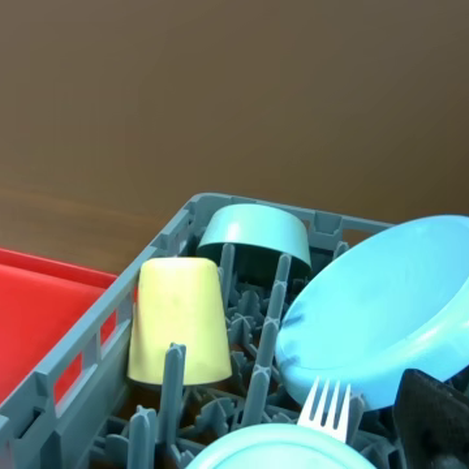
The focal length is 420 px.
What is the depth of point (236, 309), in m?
0.431
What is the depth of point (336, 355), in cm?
27.0
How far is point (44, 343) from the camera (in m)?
0.381
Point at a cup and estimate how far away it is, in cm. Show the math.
Location: (180, 314)
Edges: (133, 321), (224, 321)
Apparent size = 224 − 133 = 91 px
True size ≈ 6.5 cm
Distance = focal length × true size / apparent size = 420 × 6.5 / 91 = 30.0 cm
